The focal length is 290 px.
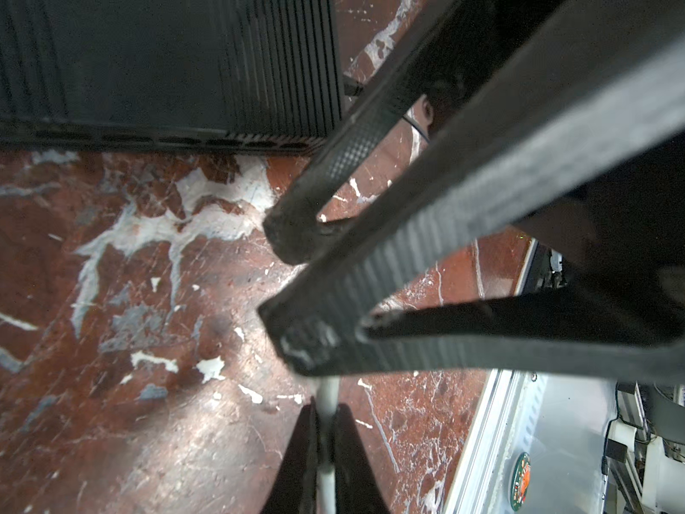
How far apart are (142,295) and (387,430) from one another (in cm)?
15.6

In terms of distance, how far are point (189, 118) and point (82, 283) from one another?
60mm

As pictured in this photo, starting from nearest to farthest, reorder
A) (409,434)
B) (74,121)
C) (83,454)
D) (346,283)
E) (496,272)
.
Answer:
(346,283), (74,121), (83,454), (409,434), (496,272)

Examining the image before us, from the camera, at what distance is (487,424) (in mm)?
266

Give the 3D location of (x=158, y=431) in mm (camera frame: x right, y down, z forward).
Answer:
(-68, 60, 102)

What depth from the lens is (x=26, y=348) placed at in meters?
0.079

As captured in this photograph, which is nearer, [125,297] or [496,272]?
[125,297]

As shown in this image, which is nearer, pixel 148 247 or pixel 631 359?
pixel 631 359

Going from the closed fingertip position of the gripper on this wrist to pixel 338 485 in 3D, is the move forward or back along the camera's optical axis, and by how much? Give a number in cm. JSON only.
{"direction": "back", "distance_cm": 2.9}

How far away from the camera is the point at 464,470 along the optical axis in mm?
243

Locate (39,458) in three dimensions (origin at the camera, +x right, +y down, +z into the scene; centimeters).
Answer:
(-9.2, 5.7, 8.2)

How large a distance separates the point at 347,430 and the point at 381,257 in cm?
5.8

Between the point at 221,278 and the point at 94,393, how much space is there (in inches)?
2.07

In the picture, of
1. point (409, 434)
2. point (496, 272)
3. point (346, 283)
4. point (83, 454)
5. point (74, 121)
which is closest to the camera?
point (346, 283)

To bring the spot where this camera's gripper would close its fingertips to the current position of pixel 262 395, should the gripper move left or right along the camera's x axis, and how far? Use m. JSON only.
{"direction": "left", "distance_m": 0.030}

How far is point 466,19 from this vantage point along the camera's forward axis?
69mm

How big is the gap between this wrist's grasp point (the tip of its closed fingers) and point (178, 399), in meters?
0.057

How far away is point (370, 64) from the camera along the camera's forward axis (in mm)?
165

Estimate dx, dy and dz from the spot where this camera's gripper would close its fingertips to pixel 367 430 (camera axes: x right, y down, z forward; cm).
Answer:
(2.0, 4.4, 7.6)

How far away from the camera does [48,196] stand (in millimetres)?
81

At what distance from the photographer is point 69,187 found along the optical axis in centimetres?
8.5

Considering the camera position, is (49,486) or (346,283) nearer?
(346,283)

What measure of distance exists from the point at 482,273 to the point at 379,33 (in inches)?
7.36

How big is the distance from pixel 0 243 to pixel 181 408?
0.074 meters

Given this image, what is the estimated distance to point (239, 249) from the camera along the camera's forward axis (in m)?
0.120

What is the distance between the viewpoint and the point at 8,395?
0.253 feet

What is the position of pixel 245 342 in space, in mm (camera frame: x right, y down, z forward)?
(-42, 34, 122)
